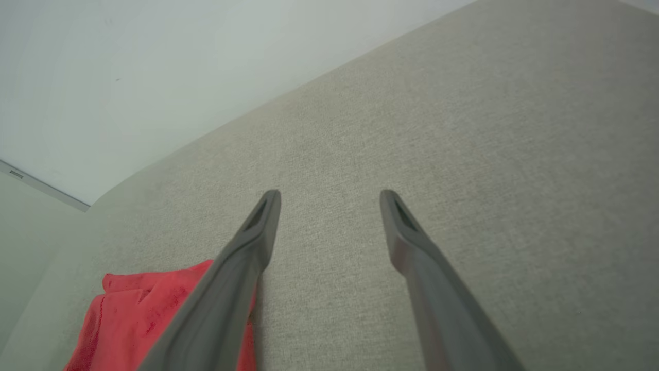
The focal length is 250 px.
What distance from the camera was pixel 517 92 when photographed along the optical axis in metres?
0.23

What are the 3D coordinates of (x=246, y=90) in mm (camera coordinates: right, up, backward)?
(-208, 232, -635)

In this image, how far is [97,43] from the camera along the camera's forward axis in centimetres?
53.9

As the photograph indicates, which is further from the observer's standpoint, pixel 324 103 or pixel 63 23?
pixel 63 23

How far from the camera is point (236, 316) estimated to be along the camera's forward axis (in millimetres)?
63

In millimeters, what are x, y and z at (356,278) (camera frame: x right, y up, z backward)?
(21, -75, -196)

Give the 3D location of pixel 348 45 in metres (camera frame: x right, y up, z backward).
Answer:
(0.044, 0.309, -0.563)

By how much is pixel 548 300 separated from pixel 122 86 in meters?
0.86

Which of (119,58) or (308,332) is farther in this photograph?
(119,58)

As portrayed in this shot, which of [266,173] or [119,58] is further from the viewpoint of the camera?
[119,58]

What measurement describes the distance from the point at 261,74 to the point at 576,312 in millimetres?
654

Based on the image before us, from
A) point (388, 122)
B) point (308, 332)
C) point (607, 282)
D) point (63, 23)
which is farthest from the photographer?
point (63, 23)

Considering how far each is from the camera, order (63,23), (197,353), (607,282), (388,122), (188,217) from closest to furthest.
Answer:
1. (197,353)
2. (607,282)
3. (388,122)
4. (188,217)
5. (63,23)

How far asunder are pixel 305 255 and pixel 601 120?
258 mm

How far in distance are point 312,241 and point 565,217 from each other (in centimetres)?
18.6

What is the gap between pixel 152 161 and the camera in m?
0.80

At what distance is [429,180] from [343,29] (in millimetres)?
467

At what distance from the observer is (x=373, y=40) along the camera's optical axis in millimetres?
557

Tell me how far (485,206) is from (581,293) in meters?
0.07

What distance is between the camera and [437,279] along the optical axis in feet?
0.23

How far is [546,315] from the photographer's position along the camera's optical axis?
141mm

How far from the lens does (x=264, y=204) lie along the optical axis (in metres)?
0.10

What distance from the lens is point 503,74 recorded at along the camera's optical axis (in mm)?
246
